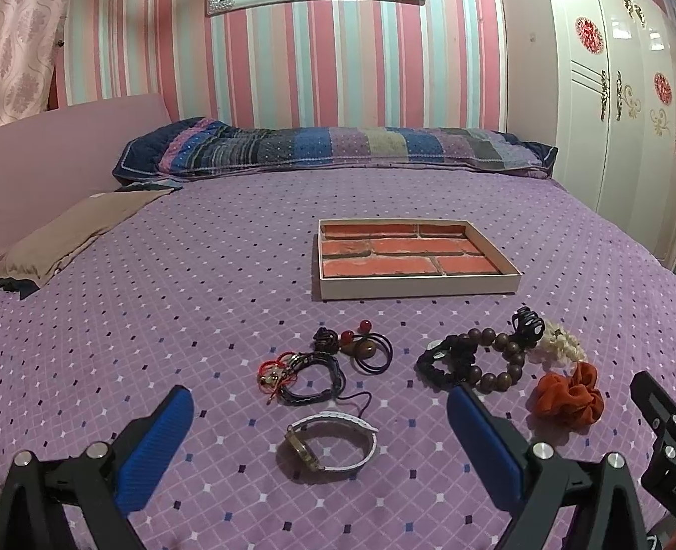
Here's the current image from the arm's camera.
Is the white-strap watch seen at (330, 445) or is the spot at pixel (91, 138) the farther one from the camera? spot at pixel (91, 138)
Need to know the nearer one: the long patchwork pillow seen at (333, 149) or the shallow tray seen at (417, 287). shallow tray
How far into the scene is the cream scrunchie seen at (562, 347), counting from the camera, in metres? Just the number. 0.29
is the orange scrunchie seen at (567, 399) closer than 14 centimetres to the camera Nope
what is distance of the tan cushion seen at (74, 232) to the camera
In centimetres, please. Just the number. 72
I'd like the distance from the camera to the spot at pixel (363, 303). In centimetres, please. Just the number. 44
